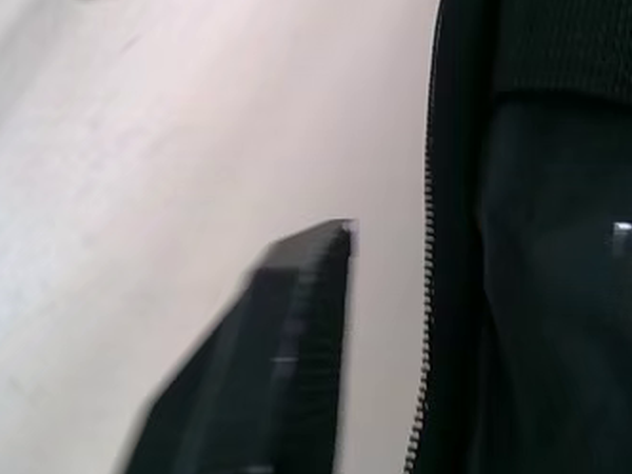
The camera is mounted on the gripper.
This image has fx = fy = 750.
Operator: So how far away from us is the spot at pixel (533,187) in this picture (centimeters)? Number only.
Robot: 14.4
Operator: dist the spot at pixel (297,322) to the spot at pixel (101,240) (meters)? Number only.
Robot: 0.220
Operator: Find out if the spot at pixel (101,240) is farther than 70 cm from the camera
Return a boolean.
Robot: False
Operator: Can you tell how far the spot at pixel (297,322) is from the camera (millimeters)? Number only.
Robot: 74
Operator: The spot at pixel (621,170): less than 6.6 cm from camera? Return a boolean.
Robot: False
